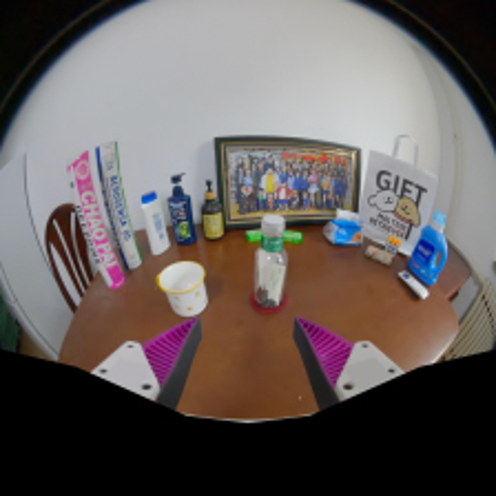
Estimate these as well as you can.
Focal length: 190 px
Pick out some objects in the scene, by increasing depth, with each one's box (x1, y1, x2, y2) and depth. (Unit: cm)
clear glass bottle: [255, 215, 288, 308], 33.4 cm
white cup: [157, 261, 208, 317], 42.1 cm
white shampoo bottle: [142, 190, 170, 255], 52.1 cm
white gift bag: [359, 135, 438, 255], 52.8 cm
blue detergent bottle: [168, 173, 197, 246], 56.9 cm
blue tissue pack: [323, 219, 363, 246], 61.3 cm
framed group photo: [215, 137, 361, 228], 68.6 cm

